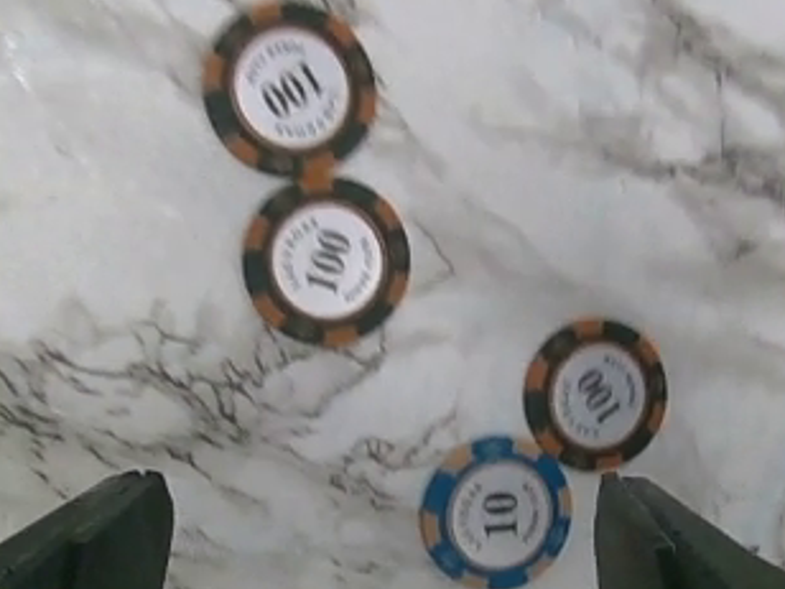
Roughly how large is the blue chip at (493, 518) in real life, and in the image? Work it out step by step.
Real size ≈ 3.8 cm
Edges: (474, 587), (516, 442)
Size in pixels = √((516 − 474)² + (587 − 442)²) = 151 px
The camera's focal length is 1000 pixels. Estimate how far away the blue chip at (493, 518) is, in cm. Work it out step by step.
Distance from the camera = focal length × real size ÷ size in pixels = 1000 × 3.8 ÷ 151 = 25.2 cm
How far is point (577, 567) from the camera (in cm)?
26.3
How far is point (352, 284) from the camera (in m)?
0.237
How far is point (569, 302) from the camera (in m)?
0.257
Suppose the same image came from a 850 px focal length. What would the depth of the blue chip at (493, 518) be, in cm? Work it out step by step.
Distance from the camera = focal length × real size ÷ size in pixels = 850 × 3.8 ÷ 151 = 21.4 cm
